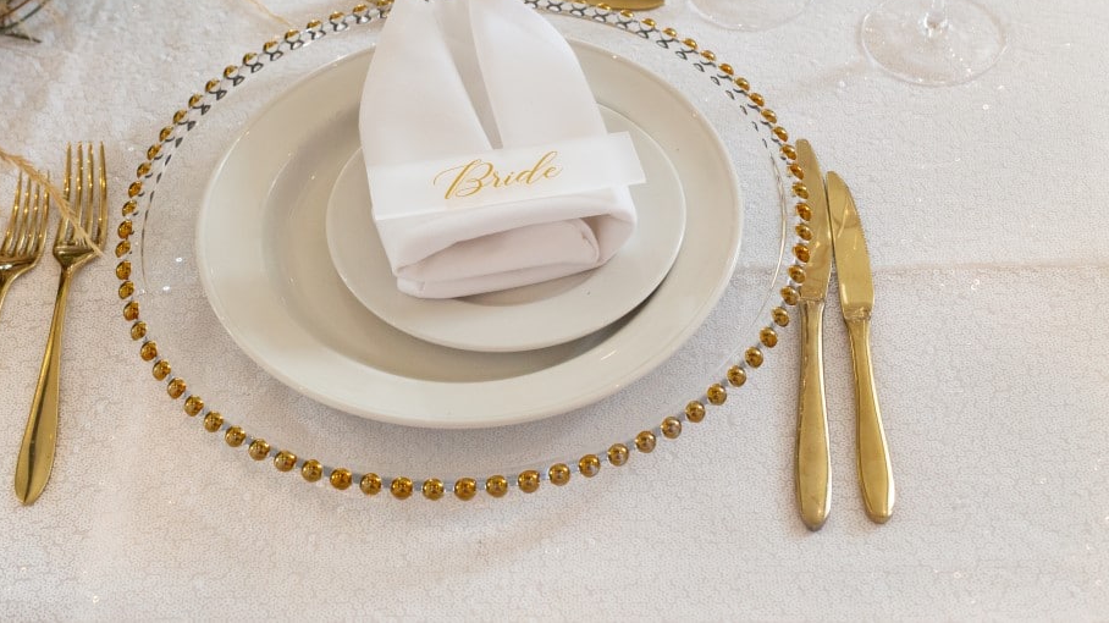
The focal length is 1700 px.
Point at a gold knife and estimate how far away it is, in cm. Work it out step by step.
Location: (811, 357)
Endpoints: (807, 143), (811, 529)
Span in pixels = √((811 - 807)² + (529 - 143)²) = 386 px
Physical span ≈ 17.6 cm
Depth = focal length · physical span / span in pixels = 1700 · 17.6 / 386 = 77.5 cm
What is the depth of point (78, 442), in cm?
80.3
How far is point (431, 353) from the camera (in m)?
0.779
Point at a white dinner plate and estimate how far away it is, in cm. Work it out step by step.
Location: (387, 360)
Endpoints: (200, 263), (733, 266)
Span in pixels = √((733 - 200)² + (266 - 263)²) = 533 px
Physical span ≈ 24.8 cm
Depth = focal length · physical span / span in pixels = 1700 · 24.8 / 533 = 79.1 cm
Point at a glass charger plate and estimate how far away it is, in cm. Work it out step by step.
Location: (410, 448)
Endpoints: (125, 308), (795, 268)
Span in pixels = √((795 - 125)² + (308 - 268)²) = 671 px
Physical span ≈ 31.1 cm
Depth = focal length · physical span / span in pixels = 1700 · 31.1 / 671 = 78.8 cm
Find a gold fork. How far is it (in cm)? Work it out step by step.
Location: (70, 259)
Endpoints: (27, 502), (93, 147)
Span in pixels = √((93 - 27)² + (502 - 147)²) = 361 px
Physical span ≈ 18.6 cm
Depth = focal length · physical span / span in pixels = 1700 · 18.6 / 361 = 87.6 cm
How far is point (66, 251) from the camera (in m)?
0.878
